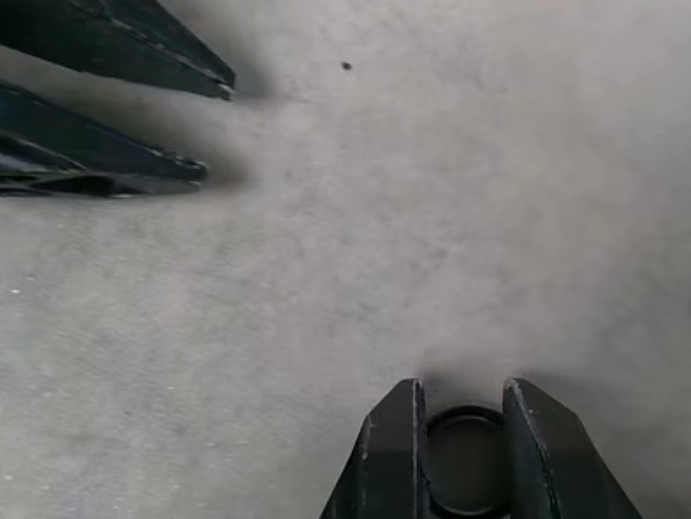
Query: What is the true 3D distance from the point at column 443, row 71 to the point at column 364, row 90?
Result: It's about 1.5 cm.
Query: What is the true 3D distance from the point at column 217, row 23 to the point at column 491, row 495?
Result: It's about 9.6 cm.
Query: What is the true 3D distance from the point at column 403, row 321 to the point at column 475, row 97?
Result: It's about 4.4 cm.
